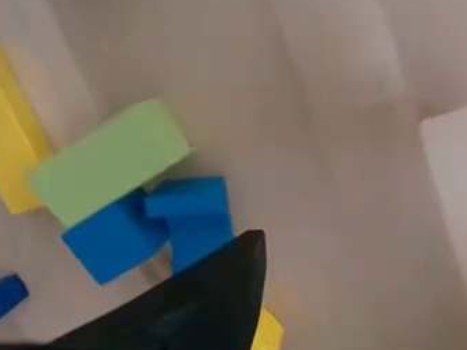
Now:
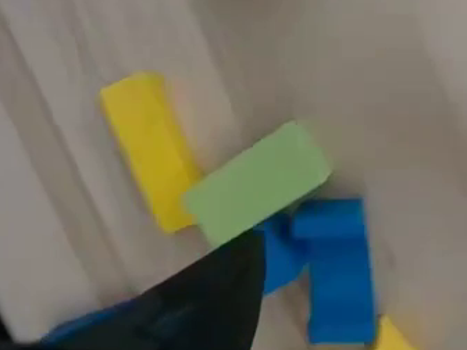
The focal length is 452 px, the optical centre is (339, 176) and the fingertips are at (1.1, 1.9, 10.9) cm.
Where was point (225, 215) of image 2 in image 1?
[74, 195]
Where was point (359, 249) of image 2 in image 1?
[222, 227]
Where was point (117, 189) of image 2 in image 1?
out of view
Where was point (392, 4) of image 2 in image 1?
out of view
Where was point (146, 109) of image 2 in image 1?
out of view
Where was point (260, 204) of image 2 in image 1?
[116, 182]
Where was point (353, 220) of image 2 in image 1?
[215, 198]
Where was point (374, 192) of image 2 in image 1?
[234, 170]
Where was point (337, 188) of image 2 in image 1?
[194, 166]
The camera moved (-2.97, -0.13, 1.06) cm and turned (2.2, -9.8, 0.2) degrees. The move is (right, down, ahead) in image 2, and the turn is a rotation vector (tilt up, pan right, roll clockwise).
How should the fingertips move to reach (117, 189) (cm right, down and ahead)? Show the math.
In image 1: out of view, so can't triangulate
Depth ~ 24.0 cm
Right of the camera = (x - centre x) * depth / focal length = (117 - 339) * 24.0 / 452 = -11.8 cm
Down from the camera = (y - centre y) * depth / focal length = (189 - 176) * 24.0 / 452 = 0.7 cm
From the fingertips = (right, down, depth) - fingertips = (-11.8, 0.7, 24.0) - (1.1, 1.9, 10.9) = (-12.9, -1.2, 13.1) cm
Is that point where the fingertips would close? no
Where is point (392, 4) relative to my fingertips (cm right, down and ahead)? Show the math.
In image 1: out of view, so can't triangulate
Depth ~ 19.5 cm
Right of the camera = (x - centre x) * depth / focal length = (392 - 339) * 19.5 / 452 = 2.3 cm
Down from the camera = (y - centre y) * depth / focal length = (4 - 176) * 19.5 / 452 = -7.4 cm
From the fingertips = (right, down, depth) - fingertips = (2.3, -7.4, 19.5) - (1.1, 1.9, 10.9) = (1.2, -9.3, 8.6) cm
Is that point where the fingertips would close? no
